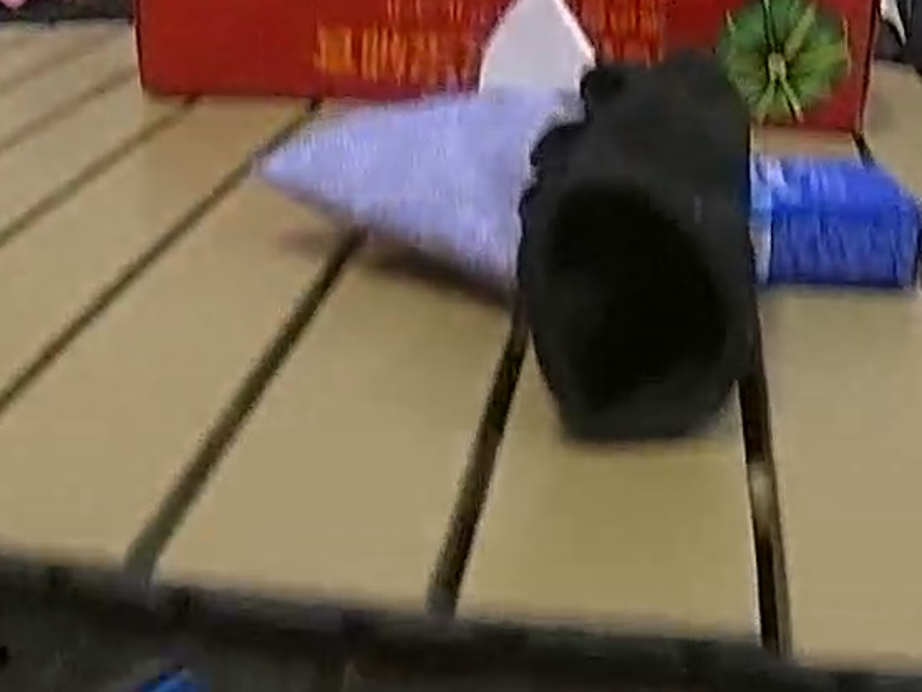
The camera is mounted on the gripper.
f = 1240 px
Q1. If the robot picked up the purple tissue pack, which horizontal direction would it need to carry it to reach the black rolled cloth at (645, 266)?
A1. right

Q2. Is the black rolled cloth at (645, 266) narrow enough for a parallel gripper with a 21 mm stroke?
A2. no

